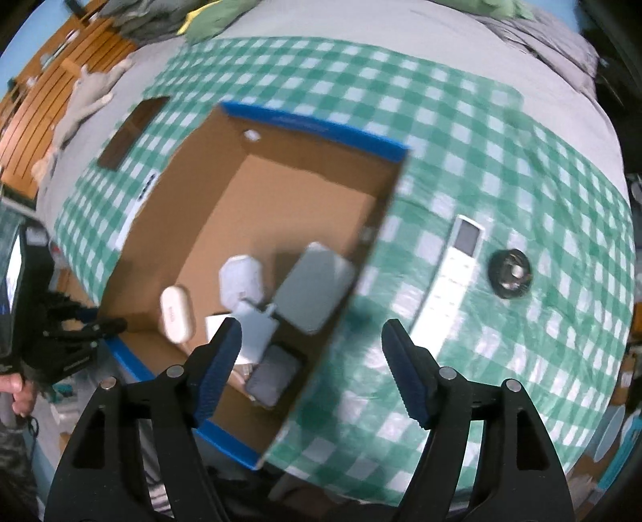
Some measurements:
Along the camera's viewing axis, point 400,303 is 262 millimeters out.
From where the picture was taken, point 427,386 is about 67 millimeters away.
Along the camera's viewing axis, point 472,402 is 60 millimeters out.
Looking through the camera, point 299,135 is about 242 millimeters away.
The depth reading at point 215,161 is 287 millimeters.
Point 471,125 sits 287 millimeters from the camera.
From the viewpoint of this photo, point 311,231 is 299 millimeters away.
